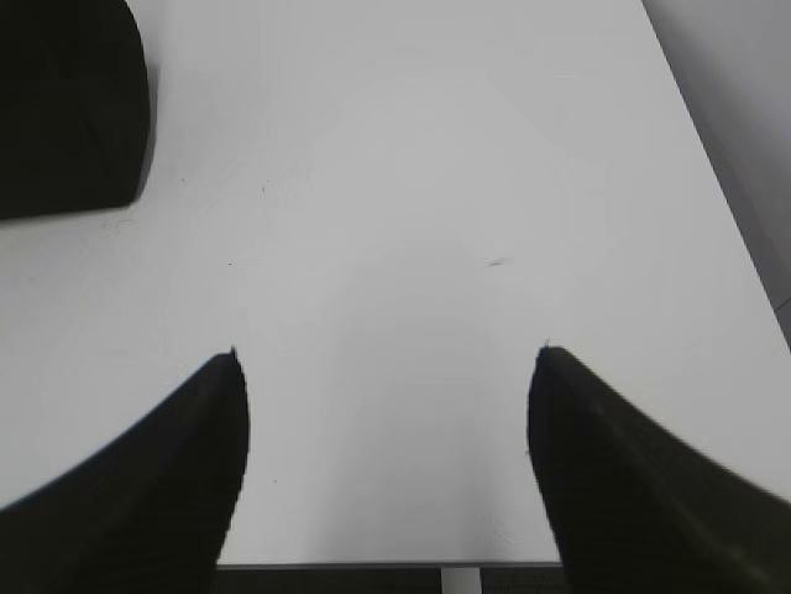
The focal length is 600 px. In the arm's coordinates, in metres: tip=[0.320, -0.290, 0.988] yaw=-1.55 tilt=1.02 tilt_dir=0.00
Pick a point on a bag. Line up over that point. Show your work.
Bag: pixel (68, 111)
Spot straight below the gripper: (372, 570)
Gap right in the image ~ -0.174 m
Gap up in the image ~ 0.226 m
Image right, in the arm's axes = (cos(yaw), sin(yaw)) = (cos(-1.55), sin(-1.55)) = (0.021, -1.000)
Image up, in the arm's axes = (-sin(yaw), cos(yaw)) = (1.000, 0.021)
Move = gap right * image right + gap up * image up = -0.174 * (0.021, -1.000) + 0.226 * (1.000, 0.021) = (0.222, 0.179) m
Target = tip + move = (0.320, -0.290) + (0.222, 0.179) = (0.542, -0.111) m
Distance to move = sqrt(0.222**2 + 0.179**2) = 0.285 m
Lined up to begin with (within 0.02 m)? 0.285 >= 0.02, so no
